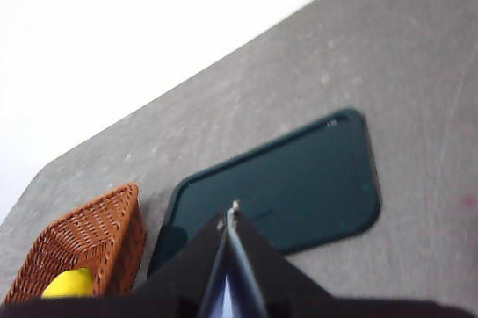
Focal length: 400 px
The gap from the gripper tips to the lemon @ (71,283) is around 14.9 in.
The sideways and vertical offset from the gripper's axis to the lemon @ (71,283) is 6.7 in left and 9.0 in down.
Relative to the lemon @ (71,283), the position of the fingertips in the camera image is higher.
